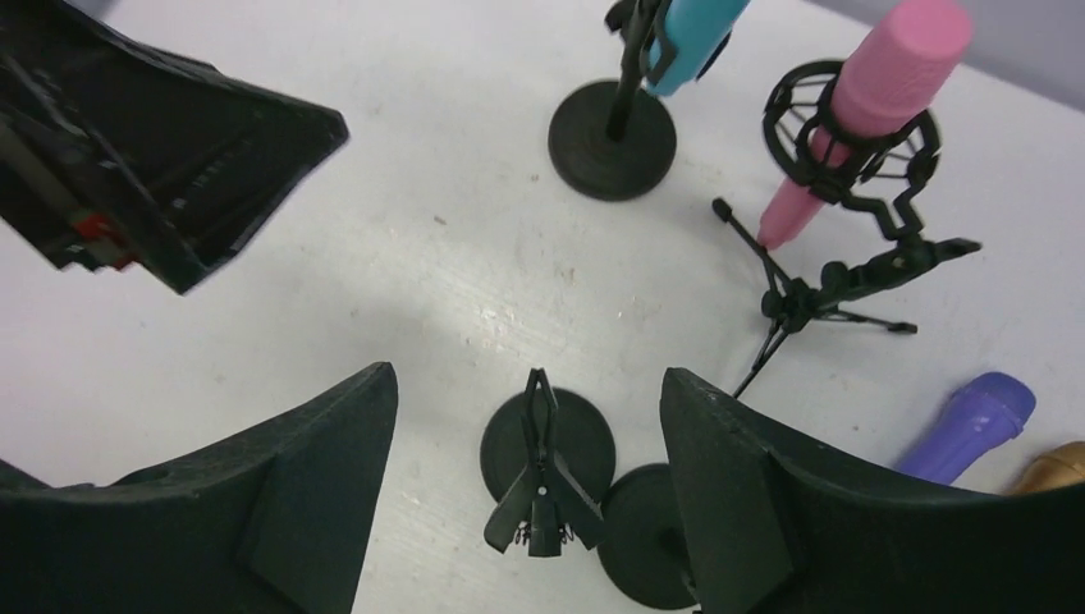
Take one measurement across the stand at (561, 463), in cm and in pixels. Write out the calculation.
True size ≈ 10.8 cm
Opposite edges: (481, 463), (614, 463)
Size in pixels = 614 − 481 = 133 px
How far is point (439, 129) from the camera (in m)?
0.513
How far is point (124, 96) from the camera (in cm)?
14.2
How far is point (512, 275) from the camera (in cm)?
48.8
